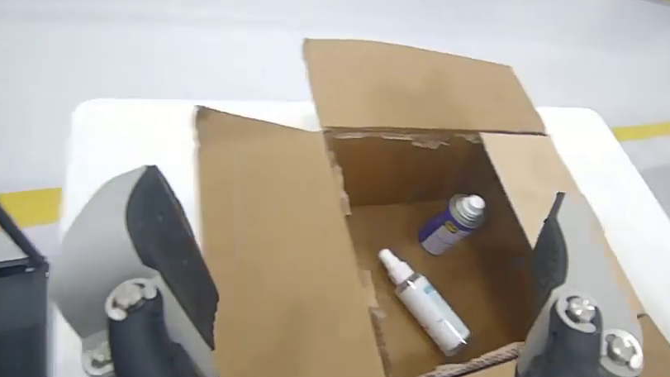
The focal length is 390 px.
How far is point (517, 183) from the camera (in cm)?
42.6
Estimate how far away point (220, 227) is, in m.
0.256
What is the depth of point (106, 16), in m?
1.322
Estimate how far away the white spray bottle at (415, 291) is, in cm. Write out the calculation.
Actual span ≈ 14.0 cm
Edges: (381, 250), (460, 347)
Span in the image = sqrt((460 - 381)^2 + (347 - 250)^2) = 125 px
Depth = focal length * actual span / span in the image = 390 * 14.0 / 125 = 43.7 cm
